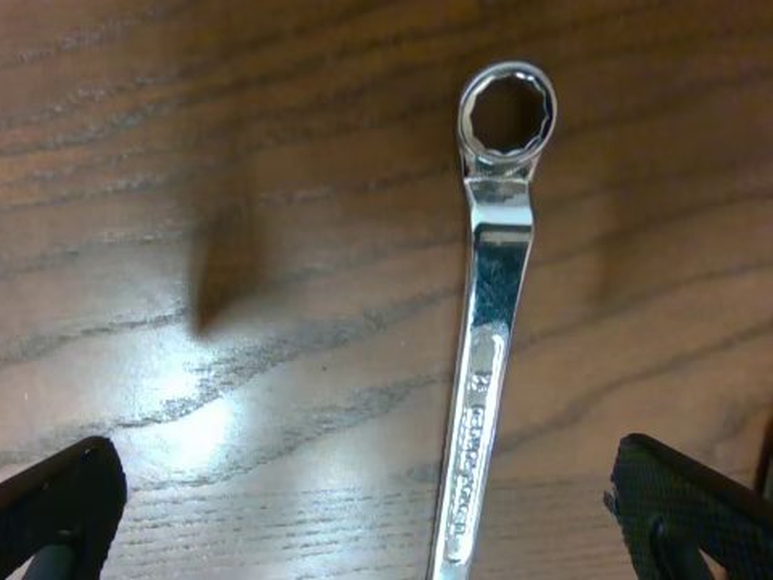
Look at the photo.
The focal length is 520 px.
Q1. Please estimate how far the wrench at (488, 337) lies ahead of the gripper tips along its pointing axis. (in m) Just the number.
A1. 0.019

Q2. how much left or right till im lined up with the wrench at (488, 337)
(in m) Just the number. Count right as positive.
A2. 0.026

